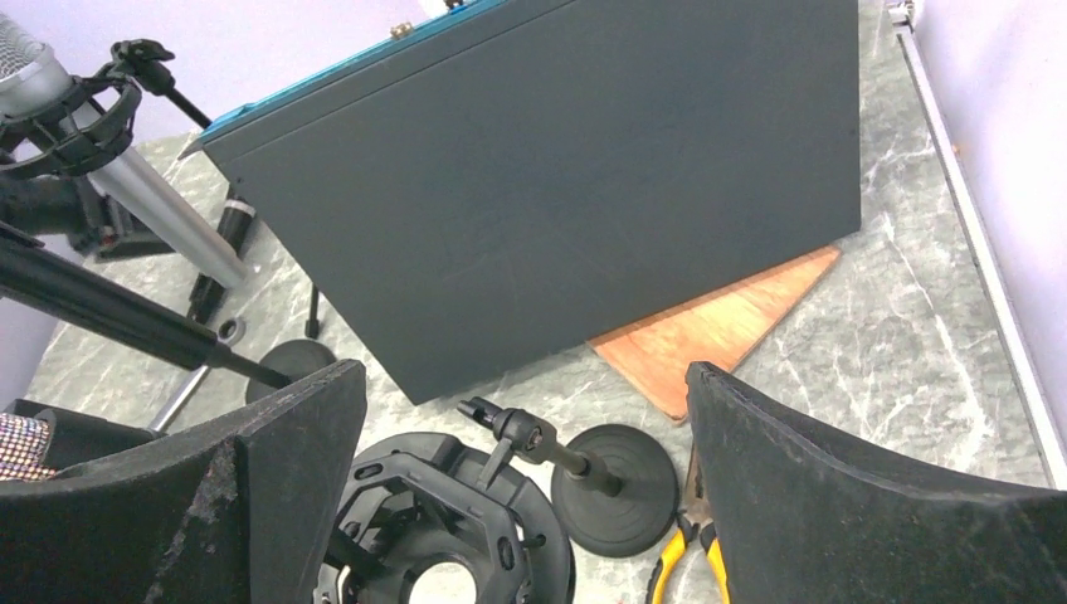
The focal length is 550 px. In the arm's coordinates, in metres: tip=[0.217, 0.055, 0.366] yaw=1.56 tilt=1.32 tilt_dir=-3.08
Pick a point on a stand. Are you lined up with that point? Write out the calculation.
Stand: pixel (638, 490)
Where the gripper would land if lowered straight down: (651, 494)
Error right in the image ≈ -0.010 m
Error up in the image ≈ 0.004 m
Image right, in the arm's axes = (cos(yaw), sin(yaw)) = (cos(1.56), sin(1.56)) = (0.011, 1.000)
Image up, in the arm's axes = (-sin(yaw), cos(yaw)) = (-1.000, 0.011)
Move = error right × image right + error up × image up = -0.010 × (0.011, 1.000) + 0.004 × (-1.000, 0.011) = (-0.004, -0.010) m
Goal = tip + move = (0.217, 0.055) + (-0.004, -0.010) = (0.213, 0.045) m
Length of the move = √((-0.004)² + (-0.010)²) = 0.011 m
Lined up (within 0.02 m)? 0.011 < 0.02, so yes
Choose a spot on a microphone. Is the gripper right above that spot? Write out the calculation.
Microphone: pixel (42, 93)
Where the gripper would land if lowered straight down: (651, 494)
Error right in the image ≈ -0.310 m
Error up in the image ≈ 0.201 m
Image right, in the arm's axes = (cos(yaw), sin(yaw)) = (cos(1.56), sin(1.56)) = (0.011, 1.000)
Image up, in the arm's axes = (-sin(yaw), cos(yaw)) = (-1.000, 0.011)
Move = error right × image right + error up × image up = -0.310 × (0.011, 1.000) + 0.201 × (-1.000, 0.011) = (-0.204, -0.308) m
Goal = tip + move = (0.217, 0.055) + (-0.204, -0.308) = (0.013, -0.253) m
Length of the move = √((-0.204)² + (-0.308)²) = 0.369 m
Lined up (within 0.02 m)? 0.369 ≥ 0.02, so no
